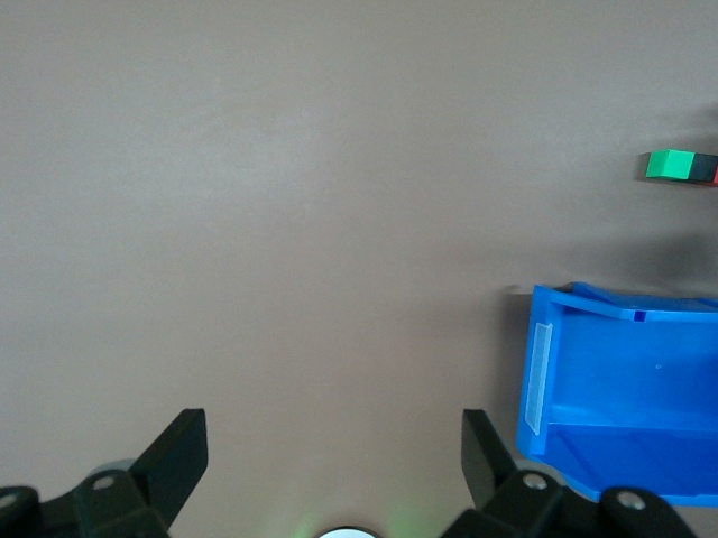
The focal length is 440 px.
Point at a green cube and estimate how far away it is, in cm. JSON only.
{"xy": [666, 163], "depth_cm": 54.3}
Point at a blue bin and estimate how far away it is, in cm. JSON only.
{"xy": [619, 392], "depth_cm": 64.7}
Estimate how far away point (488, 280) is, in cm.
62.4
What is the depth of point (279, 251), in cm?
62.4
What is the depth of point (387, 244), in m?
0.619
